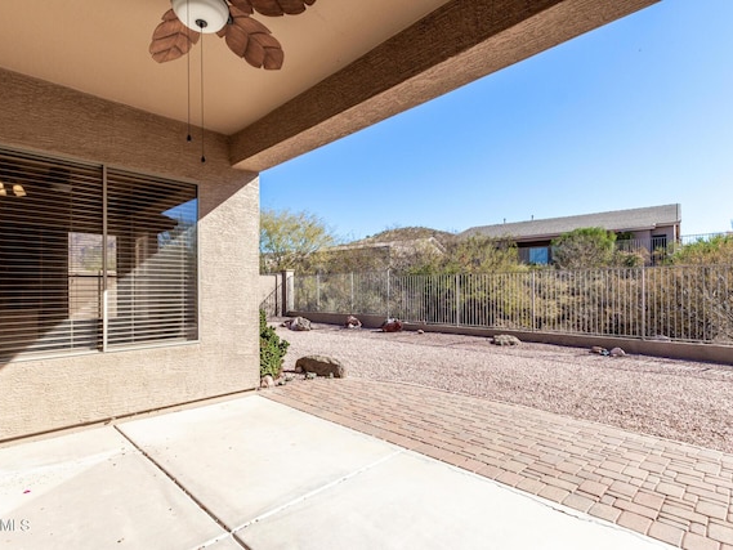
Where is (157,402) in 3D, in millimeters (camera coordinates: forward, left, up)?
(3944, 2340, -1427)

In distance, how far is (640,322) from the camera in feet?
26.4

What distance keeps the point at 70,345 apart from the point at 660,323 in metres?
10.2

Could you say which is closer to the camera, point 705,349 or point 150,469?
point 150,469

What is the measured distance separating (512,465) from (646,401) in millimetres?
3031

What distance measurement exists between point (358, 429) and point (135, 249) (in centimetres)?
310

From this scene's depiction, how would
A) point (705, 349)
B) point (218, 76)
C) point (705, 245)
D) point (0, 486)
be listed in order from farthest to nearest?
1. point (705, 245)
2. point (705, 349)
3. point (218, 76)
4. point (0, 486)

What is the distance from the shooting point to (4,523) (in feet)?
6.73

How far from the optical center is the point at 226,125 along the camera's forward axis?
4.29m

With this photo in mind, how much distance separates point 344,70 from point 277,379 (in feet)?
13.8

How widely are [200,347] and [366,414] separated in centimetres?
213

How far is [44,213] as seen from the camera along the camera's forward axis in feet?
11.1

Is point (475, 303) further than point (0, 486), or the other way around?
point (475, 303)

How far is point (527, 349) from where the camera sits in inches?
332

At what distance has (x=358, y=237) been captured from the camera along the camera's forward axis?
2034cm

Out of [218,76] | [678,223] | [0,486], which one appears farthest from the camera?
[678,223]

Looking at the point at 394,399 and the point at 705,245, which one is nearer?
the point at 394,399

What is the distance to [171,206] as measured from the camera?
4.23 m

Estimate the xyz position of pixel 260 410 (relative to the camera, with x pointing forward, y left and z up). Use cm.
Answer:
(410, 122, -155)

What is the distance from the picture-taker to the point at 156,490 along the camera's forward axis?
2442mm

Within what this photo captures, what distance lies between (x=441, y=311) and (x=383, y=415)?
24.5 ft

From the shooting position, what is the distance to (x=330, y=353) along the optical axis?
26.8 ft

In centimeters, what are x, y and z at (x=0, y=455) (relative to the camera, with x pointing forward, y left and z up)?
(291, 308, -152)
